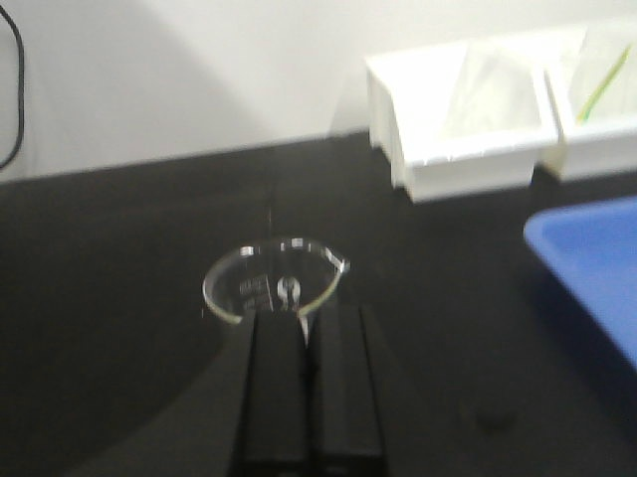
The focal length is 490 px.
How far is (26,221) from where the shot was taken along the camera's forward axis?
0.629 metres

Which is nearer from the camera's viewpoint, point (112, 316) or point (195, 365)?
point (195, 365)

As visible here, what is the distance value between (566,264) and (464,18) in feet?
1.557

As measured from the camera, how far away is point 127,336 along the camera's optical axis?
1.328ft

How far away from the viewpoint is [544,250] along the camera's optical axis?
1.253ft

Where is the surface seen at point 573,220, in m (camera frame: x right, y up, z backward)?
(0.219, -0.001, -0.412)

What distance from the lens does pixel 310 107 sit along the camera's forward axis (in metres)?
0.752

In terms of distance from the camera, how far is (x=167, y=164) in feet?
2.438

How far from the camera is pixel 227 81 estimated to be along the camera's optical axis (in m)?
0.726

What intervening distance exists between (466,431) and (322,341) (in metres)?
0.237

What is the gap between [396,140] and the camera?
53.6 centimetres

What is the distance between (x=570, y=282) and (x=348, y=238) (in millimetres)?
207

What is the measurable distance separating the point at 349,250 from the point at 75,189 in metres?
0.443

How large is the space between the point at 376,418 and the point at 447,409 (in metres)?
0.256

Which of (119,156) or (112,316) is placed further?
(119,156)

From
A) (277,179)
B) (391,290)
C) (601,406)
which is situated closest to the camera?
(601,406)

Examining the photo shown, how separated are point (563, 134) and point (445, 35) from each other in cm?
29.3

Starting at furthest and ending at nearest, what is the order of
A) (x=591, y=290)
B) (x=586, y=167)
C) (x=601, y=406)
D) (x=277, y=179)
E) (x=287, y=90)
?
1. (x=287, y=90)
2. (x=277, y=179)
3. (x=586, y=167)
4. (x=591, y=290)
5. (x=601, y=406)

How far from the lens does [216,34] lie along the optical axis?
0.693 m

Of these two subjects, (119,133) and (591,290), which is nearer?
(591,290)

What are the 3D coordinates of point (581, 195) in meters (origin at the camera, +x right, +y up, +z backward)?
(0.280, 0.025, -0.511)

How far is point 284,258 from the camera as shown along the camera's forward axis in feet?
1.018

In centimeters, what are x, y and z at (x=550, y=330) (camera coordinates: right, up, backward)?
(17.2, -8.0, -35.4)
